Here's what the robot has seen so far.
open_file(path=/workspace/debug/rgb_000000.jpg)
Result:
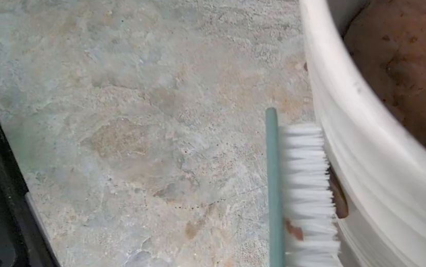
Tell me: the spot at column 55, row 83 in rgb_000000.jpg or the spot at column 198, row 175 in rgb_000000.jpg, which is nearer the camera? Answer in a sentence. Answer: Weighing the spot at column 55, row 83 in rgb_000000.jpg against the spot at column 198, row 175 in rgb_000000.jpg for camera distance, the nearer is the spot at column 198, row 175 in rgb_000000.jpg.
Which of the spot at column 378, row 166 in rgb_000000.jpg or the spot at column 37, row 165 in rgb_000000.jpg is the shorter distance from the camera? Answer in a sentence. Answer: Between the spot at column 378, row 166 in rgb_000000.jpg and the spot at column 37, row 165 in rgb_000000.jpg, the one more in the foreground is the spot at column 378, row 166 in rgb_000000.jpg.
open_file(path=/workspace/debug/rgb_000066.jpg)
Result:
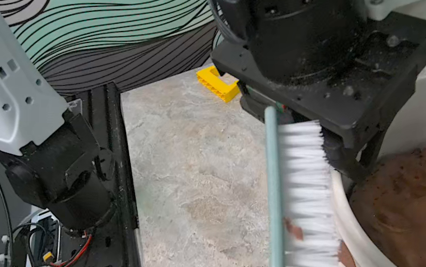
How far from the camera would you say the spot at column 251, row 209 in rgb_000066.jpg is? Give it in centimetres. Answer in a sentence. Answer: The distance between the camera and the spot at column 251, row 209 in rgb_000066.jpg comes out to 39.2 cm.
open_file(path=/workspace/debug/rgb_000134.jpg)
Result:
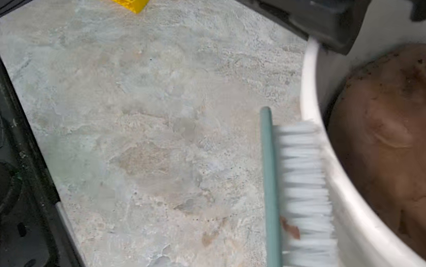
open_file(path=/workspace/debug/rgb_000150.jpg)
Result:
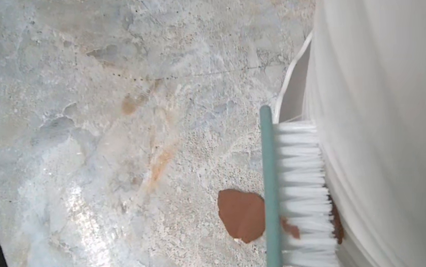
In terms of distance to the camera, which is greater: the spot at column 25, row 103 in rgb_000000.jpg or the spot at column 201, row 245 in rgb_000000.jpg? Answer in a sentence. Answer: Of the spot at column 25, row 103 in rgb_000000.jpg and the spot at column 201, row 245 in rgb_000000.jpg, the more remote from the camera is the spot at column 25, row 103 in rgb_000000.jpg.
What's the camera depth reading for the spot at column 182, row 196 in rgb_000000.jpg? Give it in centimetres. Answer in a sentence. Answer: The distance between the camera and the spot at column 182, row 196 in rgb_000000.jpg comes out to 26.6 cm.
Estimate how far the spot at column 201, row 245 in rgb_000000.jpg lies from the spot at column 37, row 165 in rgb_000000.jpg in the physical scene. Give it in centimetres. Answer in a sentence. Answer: From the spot at column 37, row 165 in rgb_000000.jpg to the spot at column 201, row 245 in rgb_000000.jpg it is 15.8 cm.
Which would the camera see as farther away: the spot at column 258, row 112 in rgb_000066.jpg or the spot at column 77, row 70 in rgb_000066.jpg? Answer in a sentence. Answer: Of the spot at column 258, row 112 in rgb_000066.jpg and the spot at column 77, row 70 in rgb_000066.jpg, the more distant from the viewpoint is the spot at column 77, row 70 in rgb_000066.jpg.
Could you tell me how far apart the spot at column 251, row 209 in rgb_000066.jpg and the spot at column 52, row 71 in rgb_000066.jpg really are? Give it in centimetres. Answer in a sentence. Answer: Going straight from the spot at column 251, row 209 in rgb_000066.jpg to the spot at column 52, row 71 in rgb_000066.jpg covers 46.3 cm.
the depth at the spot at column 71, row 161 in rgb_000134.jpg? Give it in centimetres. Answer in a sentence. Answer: The picture puts the spot at column 71, row 161 in rgb_000134.jpg at a depth of 36.3 cm.
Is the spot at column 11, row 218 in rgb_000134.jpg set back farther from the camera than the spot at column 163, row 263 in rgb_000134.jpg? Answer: Yes.
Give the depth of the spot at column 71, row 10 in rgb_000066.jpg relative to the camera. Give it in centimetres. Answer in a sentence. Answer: The distance between the lens and the spot at column 71, row 10 in rgb_000066.jpg is 64.1 cm.
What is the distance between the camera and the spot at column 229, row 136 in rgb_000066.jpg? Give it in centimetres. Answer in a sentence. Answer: The spot at column 229, row 136 in rgb_000066.jpg sits 48.2 cm from the camera.
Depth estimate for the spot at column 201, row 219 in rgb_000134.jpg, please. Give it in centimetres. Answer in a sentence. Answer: From where the picture was taken, the spot at column 201, row 219 in rgb_000134.jpg is about 29.6 cm away.
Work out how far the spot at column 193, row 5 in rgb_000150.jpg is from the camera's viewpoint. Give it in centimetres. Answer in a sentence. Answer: Seen from the camera, the spot at column 193, row 5 in rgb_000150.jpg lies at a depth of 21.9 cm.
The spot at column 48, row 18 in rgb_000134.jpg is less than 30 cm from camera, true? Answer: No.
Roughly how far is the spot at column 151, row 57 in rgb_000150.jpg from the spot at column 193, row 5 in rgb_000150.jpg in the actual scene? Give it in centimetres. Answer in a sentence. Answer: distance from the spot at column 151, row 57 in rgb_000150.jpg to the spot at column 193, row 5 in rgb_000150.jpg is roughly 3.8 cm
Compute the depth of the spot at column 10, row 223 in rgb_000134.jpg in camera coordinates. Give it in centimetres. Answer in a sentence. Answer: From where the picture was taken, the spot at column 10, row 223 in rgb_000134.jpg is about 33.4 cm away.
